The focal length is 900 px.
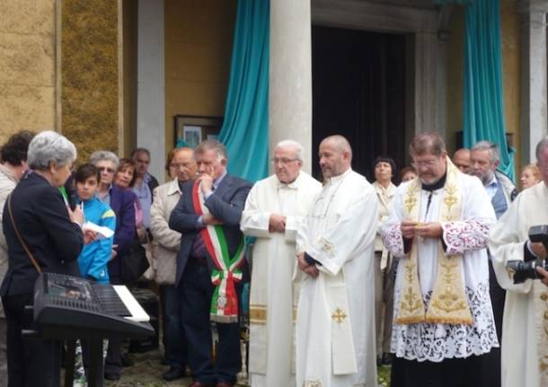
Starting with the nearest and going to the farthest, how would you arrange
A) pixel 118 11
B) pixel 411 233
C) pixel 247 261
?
pixel 411 233 < pixel 247 261 < pixel 118 11

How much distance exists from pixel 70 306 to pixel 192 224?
3.21 metres

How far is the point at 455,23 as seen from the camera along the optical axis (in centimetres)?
1317

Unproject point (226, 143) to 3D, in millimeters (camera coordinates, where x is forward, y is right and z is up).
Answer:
(10922, -572, 610)

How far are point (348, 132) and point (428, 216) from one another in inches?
360

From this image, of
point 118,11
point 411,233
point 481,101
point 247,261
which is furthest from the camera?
point 481,101

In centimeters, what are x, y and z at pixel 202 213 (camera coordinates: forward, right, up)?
(724, -57, -16)

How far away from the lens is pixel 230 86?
11047mm

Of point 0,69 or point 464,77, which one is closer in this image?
point 0,69

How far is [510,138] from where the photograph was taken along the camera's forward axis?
1331 cm

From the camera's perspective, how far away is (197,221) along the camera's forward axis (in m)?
7.16

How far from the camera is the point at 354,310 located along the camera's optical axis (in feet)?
21.0

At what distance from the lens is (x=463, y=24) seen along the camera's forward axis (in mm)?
12969

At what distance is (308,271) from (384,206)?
94.8 inches

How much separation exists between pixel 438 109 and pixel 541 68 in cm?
172

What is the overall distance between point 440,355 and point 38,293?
2727mm

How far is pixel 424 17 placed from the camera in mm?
13117

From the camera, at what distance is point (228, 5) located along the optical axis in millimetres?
11633

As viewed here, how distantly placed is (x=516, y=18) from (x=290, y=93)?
6099 millimetres

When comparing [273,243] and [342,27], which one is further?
[342,27]

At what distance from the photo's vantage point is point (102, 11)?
8.99 metres

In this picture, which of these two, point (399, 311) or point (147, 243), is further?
point (147, 243)

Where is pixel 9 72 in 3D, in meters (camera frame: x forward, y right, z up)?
(8.30, -2.44, 1.12)
